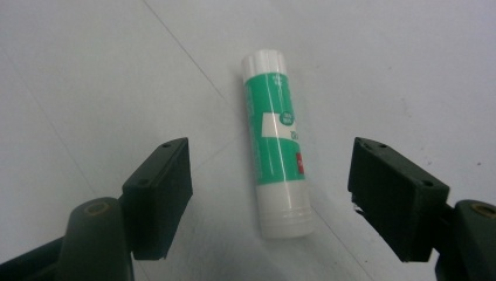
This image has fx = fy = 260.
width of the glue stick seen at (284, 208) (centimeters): 2.3
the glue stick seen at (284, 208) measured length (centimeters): 9.4
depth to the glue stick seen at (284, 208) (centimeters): 11.7
